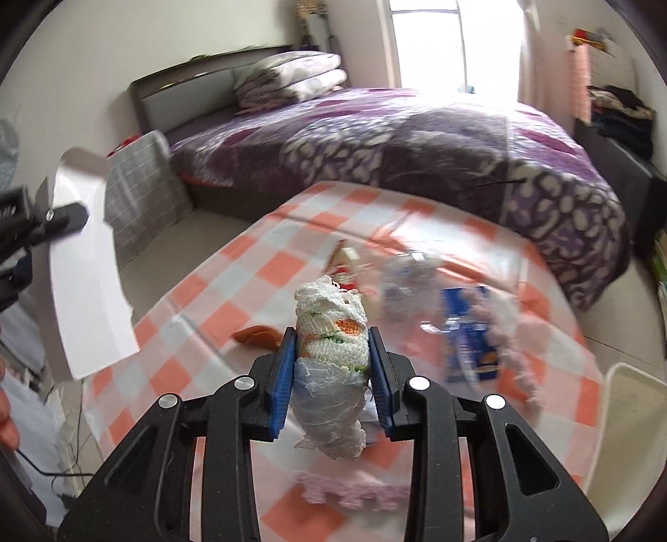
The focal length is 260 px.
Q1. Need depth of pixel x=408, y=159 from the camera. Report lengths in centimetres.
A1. ~45.5 centimetres

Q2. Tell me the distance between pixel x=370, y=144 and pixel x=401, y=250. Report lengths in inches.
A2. ~11.6 inches

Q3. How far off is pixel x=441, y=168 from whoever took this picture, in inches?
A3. ~16.7 inches

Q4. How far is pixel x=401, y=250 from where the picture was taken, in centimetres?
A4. ~34.0 centimetres

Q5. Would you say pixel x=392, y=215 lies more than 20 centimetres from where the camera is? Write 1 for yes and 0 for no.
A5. 1

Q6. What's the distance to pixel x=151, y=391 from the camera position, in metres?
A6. ~0.242 metres

